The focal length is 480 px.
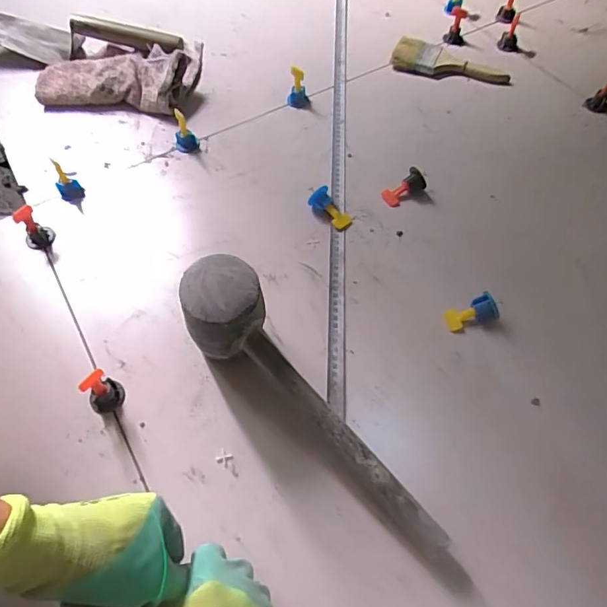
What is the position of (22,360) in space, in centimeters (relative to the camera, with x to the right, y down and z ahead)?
(-30.8, 6.3, 52.7)

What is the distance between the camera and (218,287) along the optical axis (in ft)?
1.366

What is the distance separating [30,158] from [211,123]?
26.6cm

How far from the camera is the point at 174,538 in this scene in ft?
1.174

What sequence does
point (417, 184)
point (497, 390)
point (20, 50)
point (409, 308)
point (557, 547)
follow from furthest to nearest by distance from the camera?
point (20, 50) > point (417, 184) > point (409, 308) > point (497, 390) > point (557, 547)

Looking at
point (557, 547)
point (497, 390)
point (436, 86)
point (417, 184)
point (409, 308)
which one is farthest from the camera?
point (436, 86)

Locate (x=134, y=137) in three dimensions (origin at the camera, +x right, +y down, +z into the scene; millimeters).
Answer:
(-244, -239, 692)

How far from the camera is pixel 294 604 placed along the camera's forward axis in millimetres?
396

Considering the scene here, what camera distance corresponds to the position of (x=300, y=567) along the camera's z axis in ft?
1.346

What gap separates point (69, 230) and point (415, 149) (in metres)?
0.471

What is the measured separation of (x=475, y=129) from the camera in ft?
2.154

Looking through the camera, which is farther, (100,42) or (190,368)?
(100,42)

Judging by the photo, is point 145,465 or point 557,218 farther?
point 557,218

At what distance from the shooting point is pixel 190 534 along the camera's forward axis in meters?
0.424

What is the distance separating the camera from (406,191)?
613 mm

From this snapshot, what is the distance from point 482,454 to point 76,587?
0.354 m

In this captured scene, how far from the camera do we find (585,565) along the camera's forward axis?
407mm

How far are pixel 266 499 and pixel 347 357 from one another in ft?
0.531

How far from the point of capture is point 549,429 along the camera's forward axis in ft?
1.528

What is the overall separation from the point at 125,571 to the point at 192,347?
24.7 cm

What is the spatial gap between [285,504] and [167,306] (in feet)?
0.834

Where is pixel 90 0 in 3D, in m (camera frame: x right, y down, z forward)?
(-0.395, -0.562, 0.890)

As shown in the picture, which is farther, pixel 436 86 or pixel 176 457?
pixel 436 86
